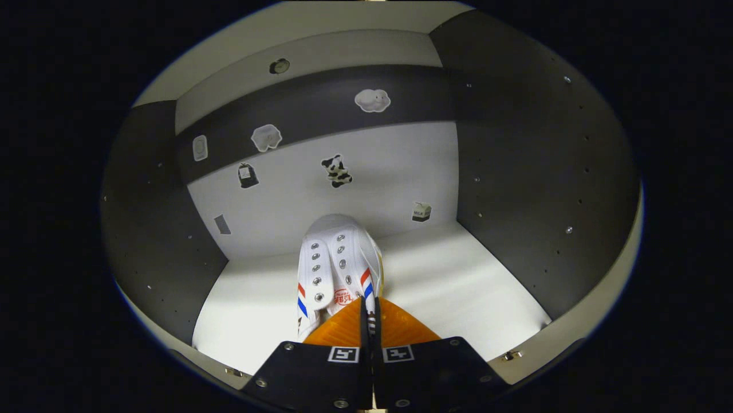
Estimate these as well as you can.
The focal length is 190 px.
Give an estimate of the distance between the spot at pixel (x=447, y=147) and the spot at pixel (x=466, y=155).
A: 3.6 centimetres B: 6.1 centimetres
A
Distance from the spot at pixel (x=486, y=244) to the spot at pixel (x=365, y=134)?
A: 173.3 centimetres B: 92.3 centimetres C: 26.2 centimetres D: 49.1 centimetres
C
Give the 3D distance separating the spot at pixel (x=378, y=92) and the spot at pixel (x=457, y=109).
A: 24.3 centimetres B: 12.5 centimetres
B
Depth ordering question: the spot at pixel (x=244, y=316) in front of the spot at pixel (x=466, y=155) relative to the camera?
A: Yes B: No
A
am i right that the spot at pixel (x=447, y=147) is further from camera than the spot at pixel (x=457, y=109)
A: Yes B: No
A
